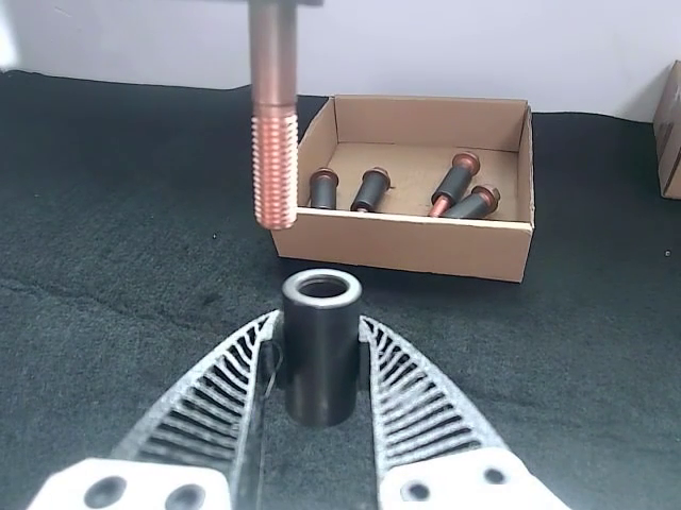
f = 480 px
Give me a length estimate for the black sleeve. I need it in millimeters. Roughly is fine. 40
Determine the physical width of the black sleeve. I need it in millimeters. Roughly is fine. 19
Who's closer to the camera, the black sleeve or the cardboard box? black sleeve
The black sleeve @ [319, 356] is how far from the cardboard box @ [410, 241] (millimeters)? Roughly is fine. 169
